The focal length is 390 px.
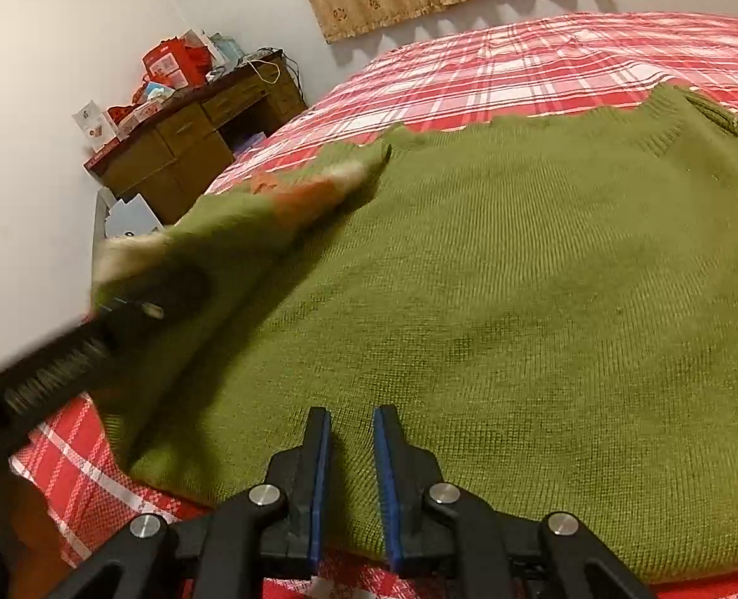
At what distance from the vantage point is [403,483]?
0.080m

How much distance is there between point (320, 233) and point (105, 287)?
112 mm

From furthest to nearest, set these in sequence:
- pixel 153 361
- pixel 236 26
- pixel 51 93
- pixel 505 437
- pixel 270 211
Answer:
pixel 236 26
pixel 51 93
pixel 270 211
pixel 153 361
pixel 505 437

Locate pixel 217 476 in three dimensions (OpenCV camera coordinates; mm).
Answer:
(-53, 62, 121)

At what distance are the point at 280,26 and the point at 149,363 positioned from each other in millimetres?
2419

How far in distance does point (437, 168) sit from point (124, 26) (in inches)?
98.51

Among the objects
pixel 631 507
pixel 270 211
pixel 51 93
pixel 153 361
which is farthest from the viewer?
pixel 51 93

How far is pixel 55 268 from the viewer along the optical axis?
133.7 cm

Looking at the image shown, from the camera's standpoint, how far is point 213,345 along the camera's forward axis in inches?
6.70

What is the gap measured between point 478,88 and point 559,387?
0.396 m

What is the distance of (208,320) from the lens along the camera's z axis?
0.535 feet

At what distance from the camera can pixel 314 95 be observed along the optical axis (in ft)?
7.063

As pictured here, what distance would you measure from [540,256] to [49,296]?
1.882 meters

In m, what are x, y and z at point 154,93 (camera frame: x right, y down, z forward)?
(-1.023, -1.024, 1.501)

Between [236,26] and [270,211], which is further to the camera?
[236,26]

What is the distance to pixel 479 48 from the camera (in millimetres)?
643

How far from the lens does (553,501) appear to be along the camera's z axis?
0.080m

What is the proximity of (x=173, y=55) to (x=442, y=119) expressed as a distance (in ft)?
6.773

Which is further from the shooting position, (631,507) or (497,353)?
(497,353)

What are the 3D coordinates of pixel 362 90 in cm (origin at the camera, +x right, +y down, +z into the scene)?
(-0.8, -36.0, 60.7)

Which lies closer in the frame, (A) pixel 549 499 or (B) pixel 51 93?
(A) pixel 549 499

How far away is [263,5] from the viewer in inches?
69.71

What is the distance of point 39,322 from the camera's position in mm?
1255
